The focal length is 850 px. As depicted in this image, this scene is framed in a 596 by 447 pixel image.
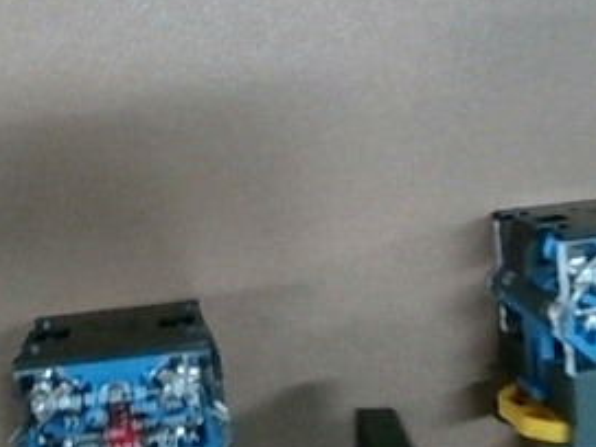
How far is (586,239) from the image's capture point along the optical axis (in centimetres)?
14.6

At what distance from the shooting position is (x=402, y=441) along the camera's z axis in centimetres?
14.6

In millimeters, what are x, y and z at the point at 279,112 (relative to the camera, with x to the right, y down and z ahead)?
(-4, -21, 159)

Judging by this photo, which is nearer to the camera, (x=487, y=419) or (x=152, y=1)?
(x=152, y=1)

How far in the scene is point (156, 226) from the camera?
0.522ft

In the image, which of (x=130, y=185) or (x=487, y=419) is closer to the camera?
(x=130, y=185)

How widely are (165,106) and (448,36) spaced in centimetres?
5.5

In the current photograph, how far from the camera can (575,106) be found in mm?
169

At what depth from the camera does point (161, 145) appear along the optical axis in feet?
0.512

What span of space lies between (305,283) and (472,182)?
3.8 cm

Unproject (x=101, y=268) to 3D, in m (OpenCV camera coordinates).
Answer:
(-0.037, 0.008, 0.159)

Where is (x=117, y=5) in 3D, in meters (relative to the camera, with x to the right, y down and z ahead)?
(-0.033, -0.040, 0.149)

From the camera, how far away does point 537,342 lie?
159mm

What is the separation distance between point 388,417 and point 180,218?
2.02 inches

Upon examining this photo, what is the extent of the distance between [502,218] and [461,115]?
0.021 m

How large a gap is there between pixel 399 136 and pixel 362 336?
3.9 centimetres

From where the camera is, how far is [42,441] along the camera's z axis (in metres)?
0.139

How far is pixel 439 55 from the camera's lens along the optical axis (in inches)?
6.37

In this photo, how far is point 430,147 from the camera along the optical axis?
16.5 cm
